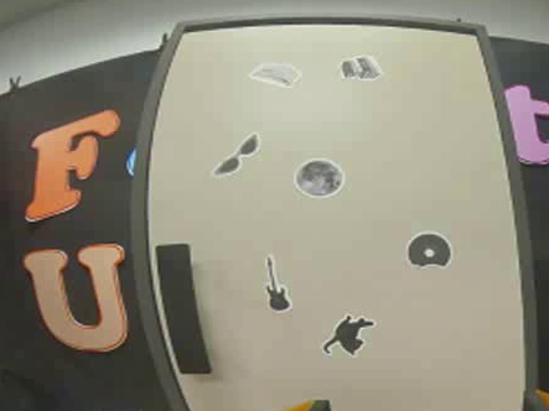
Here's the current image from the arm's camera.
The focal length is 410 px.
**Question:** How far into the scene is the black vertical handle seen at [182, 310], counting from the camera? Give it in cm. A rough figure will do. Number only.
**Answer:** 33

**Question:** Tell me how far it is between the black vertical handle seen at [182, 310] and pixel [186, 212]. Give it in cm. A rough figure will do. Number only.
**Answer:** 10

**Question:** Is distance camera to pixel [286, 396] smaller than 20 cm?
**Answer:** Nope

